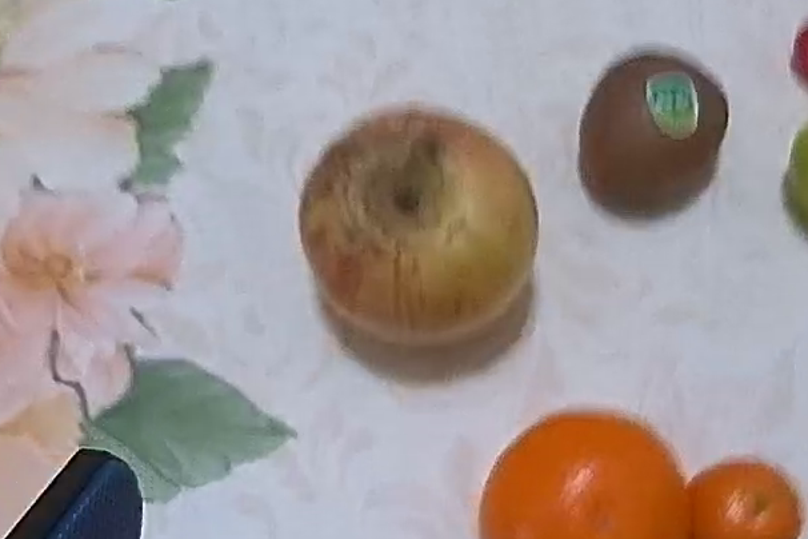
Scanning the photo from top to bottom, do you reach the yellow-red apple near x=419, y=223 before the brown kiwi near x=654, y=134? No.
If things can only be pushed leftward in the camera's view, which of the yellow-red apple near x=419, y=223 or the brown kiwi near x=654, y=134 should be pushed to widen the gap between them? The yellow-red apple.
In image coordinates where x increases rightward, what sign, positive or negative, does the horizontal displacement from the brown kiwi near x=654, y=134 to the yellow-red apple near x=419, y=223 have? Negative.
